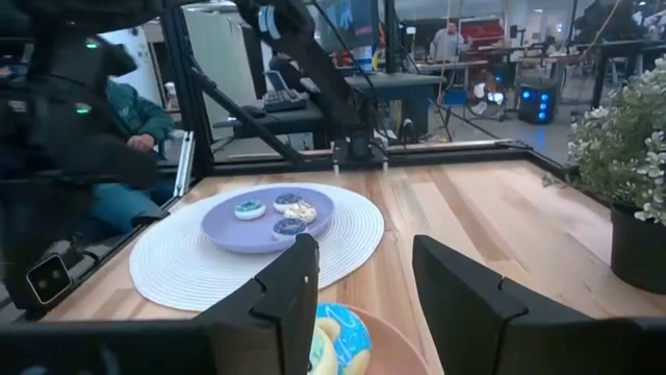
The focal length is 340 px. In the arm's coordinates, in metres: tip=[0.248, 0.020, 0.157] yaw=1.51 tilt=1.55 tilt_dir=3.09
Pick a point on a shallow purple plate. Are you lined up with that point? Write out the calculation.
Shallow purple plate: pixel (225, 234)
Going straight down, the gripper lands: below the picture
Gap right in the picture ≈ -0.172 m
Gap up in the picture ≈ 0.329 m
Picture right, in the arm's axes = (cos(yaw), sin(yaw)) = (cos(1.51), sin(1.51)) = (0.061, 0.998)
Picture up, in the arm's axes = (-sin(yaw), cos(yaw)) = (-0.998, 0.061)
Move = gap right × picture right + gap up × picture up = -0.172 × (0.061, 0.998) + 0.329 × (-0.998, 0.061) = (-0.339, -0.152) m
Target = tip + move = (0.248, 0.020) + (-0.339, -0.152) = (-0.091, -0.132) m
Length of the move = √((-0.339)² + (-0.152)²) = 0.372 m
Lined up (within 0.02 m)? 0.372 ≥ 0.02, so no
